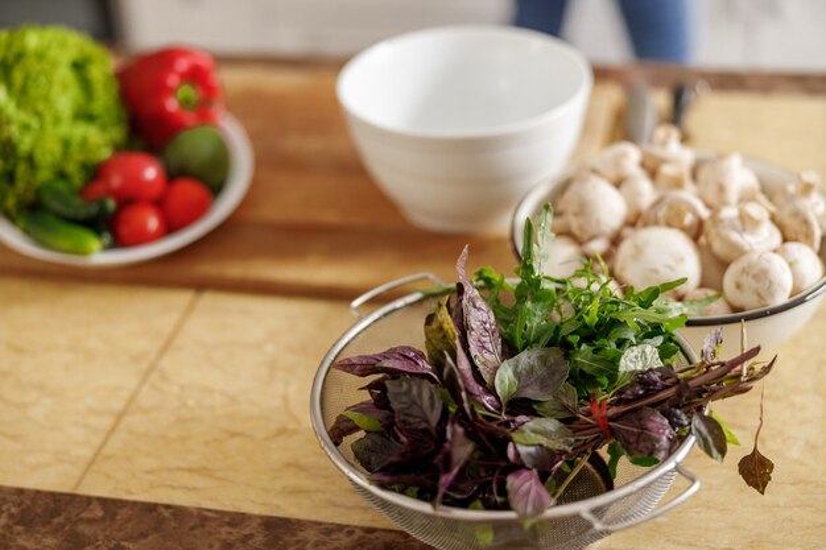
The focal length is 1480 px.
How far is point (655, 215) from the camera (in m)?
1.035
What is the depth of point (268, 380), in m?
1.065
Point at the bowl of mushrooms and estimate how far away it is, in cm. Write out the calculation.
Position in the image: (694, 234)
Edges: (536, 186), (821, 271)
Apparent span = √((821 − 536)² + (271 − 186)²) = 297 px
Actual span ≈ 20.4 cm
Depth = focal length × actual span / apparent span = 1480 × 20.4 / 297 = 101.7 cm
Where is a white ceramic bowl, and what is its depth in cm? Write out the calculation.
Position in the image: (698, 327)
Edges: (527, 195), (809, 317)
Apparent span = √((809 − 527)² + (317 − 195)²) = 307 px
Actual span ≈ 20.1 cm
Depth = focal length × actual span / apparent span = 1480 × 20.1 / 307 = 96.9 cm
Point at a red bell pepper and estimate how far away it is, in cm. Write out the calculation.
Position in the image: (170, 92)
Edges: (126, 104), (217, 79)
Apparent span = √((217 − 126)² + (104 − 79)²) = 94 px
Actual span ≈ 8.8 cm
Depth = focal length × actual span / apparent span = 1480 × 8.8 / 94 = 138.6 cm
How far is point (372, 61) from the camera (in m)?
1.282
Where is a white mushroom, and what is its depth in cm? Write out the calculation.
Position in the image: (657, 259)
Edges: (614, 256), (698, 261)
Apparent span = √((698 − 614)² + (261 − 256)²) = 84 px
Actual span ≈ 5.7 cm
Depth = focal length × actual span / apparent span = 1480 × 5.7 / 84 = 100.4 cm
